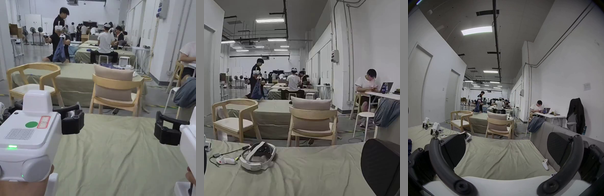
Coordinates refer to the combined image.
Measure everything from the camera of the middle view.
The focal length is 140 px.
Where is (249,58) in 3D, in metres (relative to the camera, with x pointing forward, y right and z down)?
(7.130, -2.954, -2.217)

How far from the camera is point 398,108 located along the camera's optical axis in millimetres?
859

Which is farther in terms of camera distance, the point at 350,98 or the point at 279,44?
the point at 279,44

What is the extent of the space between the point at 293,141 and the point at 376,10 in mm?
3416

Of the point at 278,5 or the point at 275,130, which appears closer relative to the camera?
the point at 275,130

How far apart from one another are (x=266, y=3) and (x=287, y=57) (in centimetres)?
333.2

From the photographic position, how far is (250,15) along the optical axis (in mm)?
7342

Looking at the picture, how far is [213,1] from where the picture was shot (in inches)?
95.45

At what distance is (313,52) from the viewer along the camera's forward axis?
7348mm

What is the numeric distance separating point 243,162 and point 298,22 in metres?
8.946

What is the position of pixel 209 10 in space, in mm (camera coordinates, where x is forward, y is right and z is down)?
(2356, -2262, -2099)

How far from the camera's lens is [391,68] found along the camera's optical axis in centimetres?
248.9

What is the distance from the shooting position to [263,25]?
7574mm

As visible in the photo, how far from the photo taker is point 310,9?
7019mm

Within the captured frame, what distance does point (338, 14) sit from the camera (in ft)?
11.662

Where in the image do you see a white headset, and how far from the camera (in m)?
(258, 157), 0.826 m

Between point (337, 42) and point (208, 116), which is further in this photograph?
point (337, 42)

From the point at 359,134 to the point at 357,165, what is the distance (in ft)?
5.772
